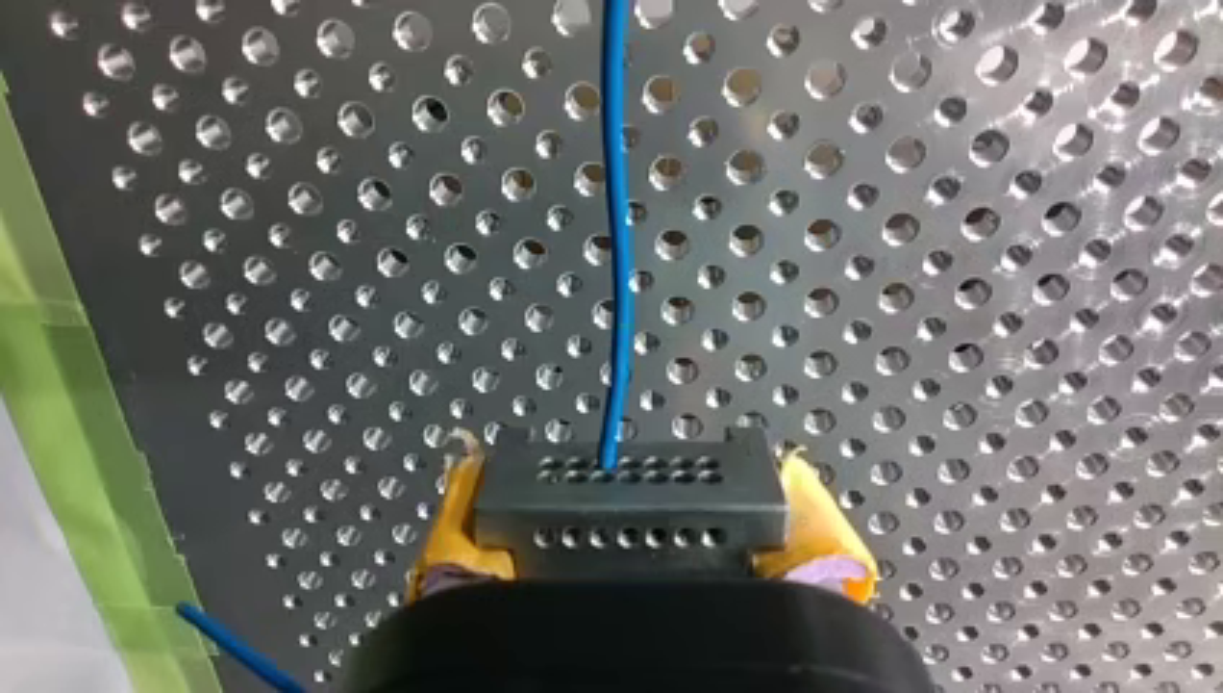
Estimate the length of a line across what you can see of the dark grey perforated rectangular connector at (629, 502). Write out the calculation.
Actual size ≈ 3.9 cm
Edges: (476, 505), (782, 501)
Apparent size = √((782 − 476)² + (505 − 501)²) = 306 px
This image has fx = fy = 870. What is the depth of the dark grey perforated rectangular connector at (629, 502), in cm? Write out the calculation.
Distance from the camera = focal length × actual size ÷ apparent size = 870 × 3.9 ÷ 306 = 11.1 cm
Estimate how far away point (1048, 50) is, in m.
0.206
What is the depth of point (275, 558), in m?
0.316
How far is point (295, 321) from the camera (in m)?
0.260
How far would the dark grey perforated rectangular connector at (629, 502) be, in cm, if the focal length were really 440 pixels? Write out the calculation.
Distance from the camera = focal length × actual size ÷ apparent size = 440 × 3.9 ÷ 306 = 5.6 cm
